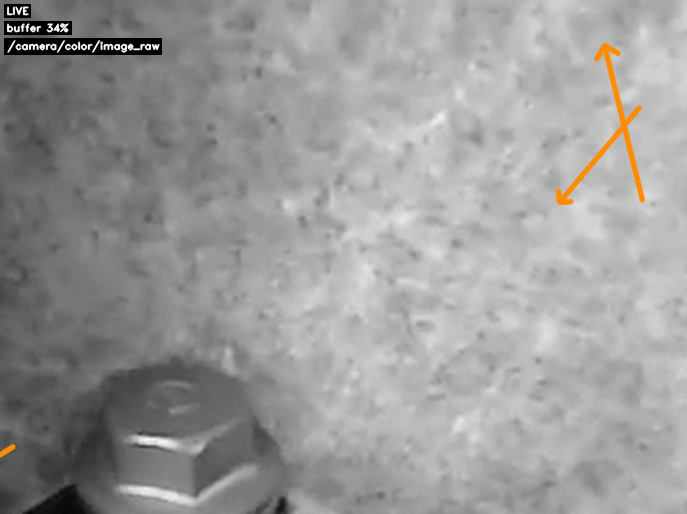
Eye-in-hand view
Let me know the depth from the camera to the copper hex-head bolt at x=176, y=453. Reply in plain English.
Along the camera's viewing axis, the copper hex-head bolt at x=176, y=453 is 4.1 inches out.
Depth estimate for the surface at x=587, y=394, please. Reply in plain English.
Looking through the camera, the surface at x=587, y=394 is about 4.8 inches away.
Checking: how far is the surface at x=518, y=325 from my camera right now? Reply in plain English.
From the lens, the surface at x=518, y=325 is about 4.7 inches away.
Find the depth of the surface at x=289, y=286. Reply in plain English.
The estimated depth of the surface at x=289, y=286 from the camera is 4.4 inches.
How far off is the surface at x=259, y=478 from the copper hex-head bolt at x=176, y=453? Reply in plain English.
The straight-line distance between the copper hex-head bolt at x=176, y=453 and the surface at x=259, y=478 is 0.4 inches.
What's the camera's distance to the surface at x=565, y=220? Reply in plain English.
The distance from the camera to the surface at x=565, y=220 comes out to 4.5 inches.
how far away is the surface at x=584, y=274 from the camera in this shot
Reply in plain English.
Relative to the camera, the surface at x=584, y=274 sits at a depth of 4.6 inches.
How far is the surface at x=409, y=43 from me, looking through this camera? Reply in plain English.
The surface at x=409, y=43 has a depth from the camera of 4.1 inches.
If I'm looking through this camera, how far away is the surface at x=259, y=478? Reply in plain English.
The range from the camera to the surface at x=259, y=478 is 4.3 inches.
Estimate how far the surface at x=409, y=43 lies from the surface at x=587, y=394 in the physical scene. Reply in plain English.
From the surface at x=587, y=394 to the surface at x=409, y=43 it is 1.7 inches.
